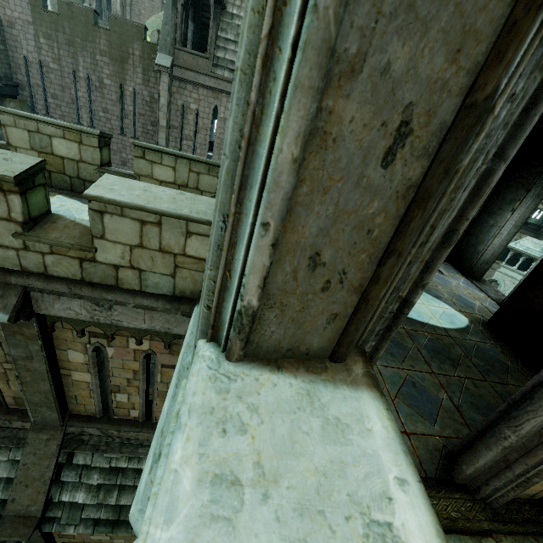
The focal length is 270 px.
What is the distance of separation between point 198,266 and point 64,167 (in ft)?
16.7

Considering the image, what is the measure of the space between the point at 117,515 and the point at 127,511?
23 cm

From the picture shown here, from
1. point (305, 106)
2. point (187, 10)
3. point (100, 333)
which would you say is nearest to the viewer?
point (305, 106)

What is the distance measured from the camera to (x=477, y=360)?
456 centimetres

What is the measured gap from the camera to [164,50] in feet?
54.8

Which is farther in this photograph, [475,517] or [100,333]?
[100,333]

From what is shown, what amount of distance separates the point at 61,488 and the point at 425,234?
9.51 metres

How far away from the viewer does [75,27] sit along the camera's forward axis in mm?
18547

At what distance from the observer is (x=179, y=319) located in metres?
4.66

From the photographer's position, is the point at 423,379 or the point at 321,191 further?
the point at 423,379

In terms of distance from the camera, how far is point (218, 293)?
891mm

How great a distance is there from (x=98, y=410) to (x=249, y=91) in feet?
25.6

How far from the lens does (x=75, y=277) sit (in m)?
4.16

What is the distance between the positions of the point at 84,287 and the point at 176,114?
60.7ft

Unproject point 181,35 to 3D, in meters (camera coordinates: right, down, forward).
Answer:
(-5.49, -14.35, 16.48)

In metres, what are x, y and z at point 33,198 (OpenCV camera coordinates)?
(-3.29, -1.00, 3.76)

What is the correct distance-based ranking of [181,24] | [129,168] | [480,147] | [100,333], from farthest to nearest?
1. [129,168]
2. [181,24]
3. [100,333]
4. [480,147]

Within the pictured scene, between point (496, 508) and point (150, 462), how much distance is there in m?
3.15

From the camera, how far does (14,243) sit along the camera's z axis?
3816 millimetres

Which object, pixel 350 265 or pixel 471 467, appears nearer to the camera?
pixel 350 265

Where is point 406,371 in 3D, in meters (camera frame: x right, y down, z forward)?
(1.95, 1.44, 3.91)

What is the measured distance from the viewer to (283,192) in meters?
0.64

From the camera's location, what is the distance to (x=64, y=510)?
21.2ft
